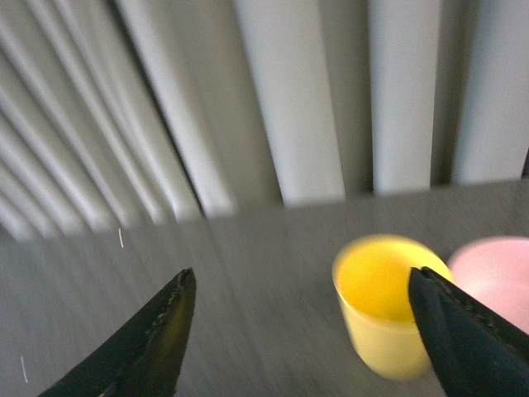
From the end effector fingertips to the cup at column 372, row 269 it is one hundred seventy-four millimetres.
